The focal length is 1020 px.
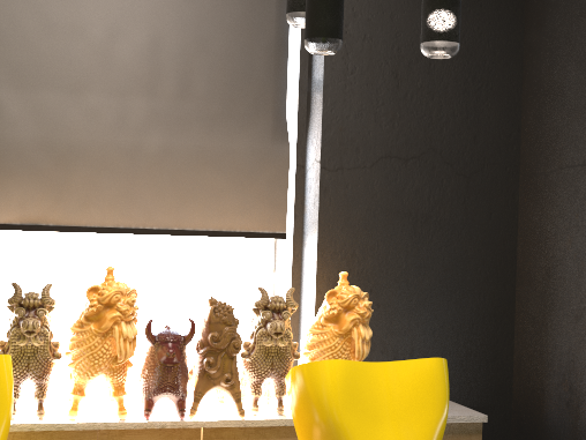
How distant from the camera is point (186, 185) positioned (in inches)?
198

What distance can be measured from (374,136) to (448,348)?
3.74ft

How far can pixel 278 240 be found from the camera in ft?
17.8

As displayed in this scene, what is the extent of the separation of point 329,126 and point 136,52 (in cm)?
101

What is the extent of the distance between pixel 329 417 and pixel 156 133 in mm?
1787

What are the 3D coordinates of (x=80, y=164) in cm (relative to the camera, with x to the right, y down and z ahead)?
(-102, -27, 483)

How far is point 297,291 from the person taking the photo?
524 centimetres

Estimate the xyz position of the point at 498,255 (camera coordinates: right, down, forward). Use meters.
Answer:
(1.06, 0.18, 5.38)

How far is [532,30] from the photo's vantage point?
17.5 feet

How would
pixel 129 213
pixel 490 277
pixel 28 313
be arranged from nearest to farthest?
1. pixel 28 313
2. pixel 129 213
3. pixel 490 277

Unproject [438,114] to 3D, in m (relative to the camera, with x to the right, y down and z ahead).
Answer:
(0.74, -0.53, 5.25)

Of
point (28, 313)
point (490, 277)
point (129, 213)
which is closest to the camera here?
point (28, 313)

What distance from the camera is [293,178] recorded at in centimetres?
524

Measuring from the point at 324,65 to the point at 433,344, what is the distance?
1.51m

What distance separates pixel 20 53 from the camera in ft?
15.5

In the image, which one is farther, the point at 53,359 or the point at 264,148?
the point at 264,148

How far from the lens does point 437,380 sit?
13.4 ft

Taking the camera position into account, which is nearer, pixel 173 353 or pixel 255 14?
pixel 173 353

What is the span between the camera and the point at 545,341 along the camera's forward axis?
17.0ft

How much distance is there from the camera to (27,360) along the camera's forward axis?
13.8ft

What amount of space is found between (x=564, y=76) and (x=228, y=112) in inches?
64.7

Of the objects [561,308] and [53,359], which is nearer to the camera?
[53,359]

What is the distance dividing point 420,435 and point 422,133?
176 cm
